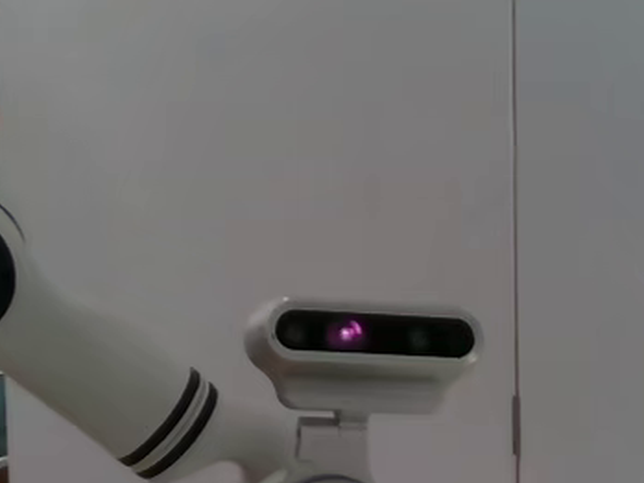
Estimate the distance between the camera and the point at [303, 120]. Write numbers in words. Seven hundred eighty-one millimetres.
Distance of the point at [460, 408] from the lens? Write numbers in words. Seven hundred sixty-nine millimetres.
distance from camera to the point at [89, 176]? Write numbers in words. Seven hundred ninety-three millimetres.
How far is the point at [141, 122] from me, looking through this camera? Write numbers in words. Seven hundred ninety millimetres.
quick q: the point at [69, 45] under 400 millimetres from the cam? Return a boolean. False
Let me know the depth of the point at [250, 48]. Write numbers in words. Seven hundred eighty-five millimetres.
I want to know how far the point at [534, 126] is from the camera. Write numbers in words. Seven hundred sixty-nine millimetres.
